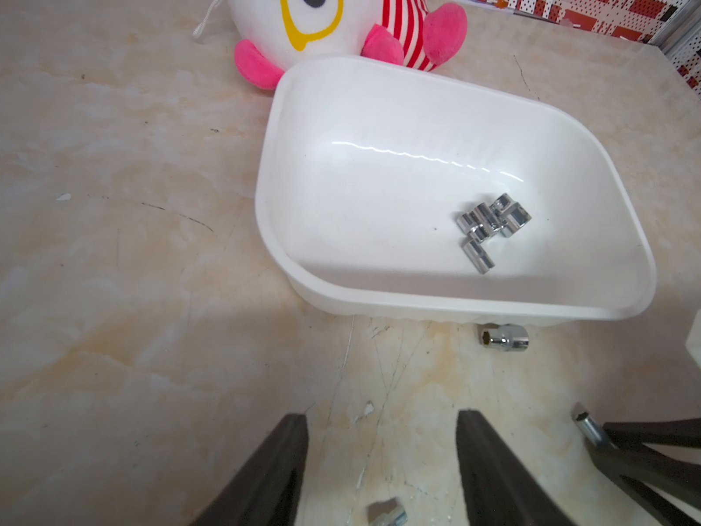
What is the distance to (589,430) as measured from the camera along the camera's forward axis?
0.18m

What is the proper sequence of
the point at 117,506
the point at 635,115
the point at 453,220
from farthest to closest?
the point at 635,115
the point at 453,220
the point at 117,506

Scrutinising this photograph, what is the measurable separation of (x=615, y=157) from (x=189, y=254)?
44.9 cm

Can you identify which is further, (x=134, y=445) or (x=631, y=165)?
(x=631, y=165)

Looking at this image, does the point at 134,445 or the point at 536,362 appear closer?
the point at 134,445

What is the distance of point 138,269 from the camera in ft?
0.63

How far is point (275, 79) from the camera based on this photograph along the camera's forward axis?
239mm

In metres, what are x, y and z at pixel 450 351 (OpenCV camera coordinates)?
(0.070, 0.057, 0.197)

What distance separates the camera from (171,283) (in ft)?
0.63

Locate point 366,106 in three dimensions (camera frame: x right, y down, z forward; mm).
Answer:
(14, -113, 225)

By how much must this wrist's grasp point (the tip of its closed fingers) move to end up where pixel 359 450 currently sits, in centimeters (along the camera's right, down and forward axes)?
(-0.4, 4.9, 7.2)

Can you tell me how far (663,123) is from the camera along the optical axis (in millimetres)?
372

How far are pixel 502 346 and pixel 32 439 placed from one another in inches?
10.01

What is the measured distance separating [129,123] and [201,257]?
4.62 inches

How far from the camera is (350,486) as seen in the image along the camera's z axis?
160mm

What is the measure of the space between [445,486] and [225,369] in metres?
0.14

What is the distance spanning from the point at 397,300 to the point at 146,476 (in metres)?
0.14

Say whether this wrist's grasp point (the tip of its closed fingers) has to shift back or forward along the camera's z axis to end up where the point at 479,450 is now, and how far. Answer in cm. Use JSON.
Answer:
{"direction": "back", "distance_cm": 2.3}

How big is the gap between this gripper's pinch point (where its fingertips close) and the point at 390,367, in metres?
0.10

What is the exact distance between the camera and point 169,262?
0.20 m

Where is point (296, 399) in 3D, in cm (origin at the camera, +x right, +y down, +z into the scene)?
(-2.9, 7.3, 17.4)

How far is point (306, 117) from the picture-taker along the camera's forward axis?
0.706 feet

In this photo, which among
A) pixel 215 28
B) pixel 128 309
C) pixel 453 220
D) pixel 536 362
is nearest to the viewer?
pixel 128 309

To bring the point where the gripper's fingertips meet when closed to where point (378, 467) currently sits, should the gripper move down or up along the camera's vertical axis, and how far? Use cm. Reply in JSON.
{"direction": "down", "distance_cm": 5.7}

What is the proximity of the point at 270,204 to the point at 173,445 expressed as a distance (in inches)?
4.85

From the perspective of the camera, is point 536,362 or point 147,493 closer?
point 147,493

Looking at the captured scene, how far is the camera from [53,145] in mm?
217
